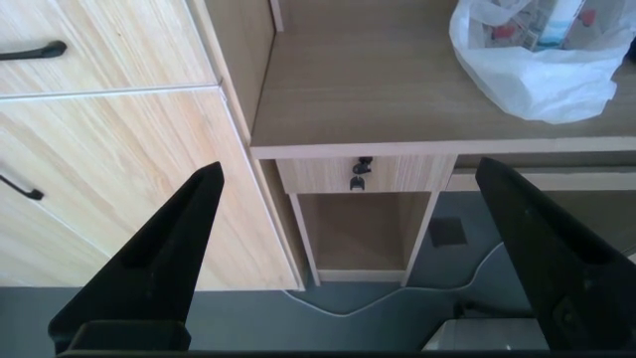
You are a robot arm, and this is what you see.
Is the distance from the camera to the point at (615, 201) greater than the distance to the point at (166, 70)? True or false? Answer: True
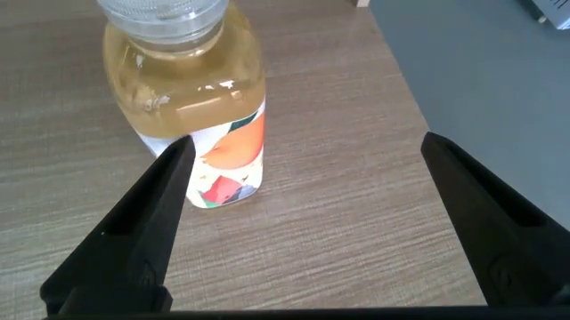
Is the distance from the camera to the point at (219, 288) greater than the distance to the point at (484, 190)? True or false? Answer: True
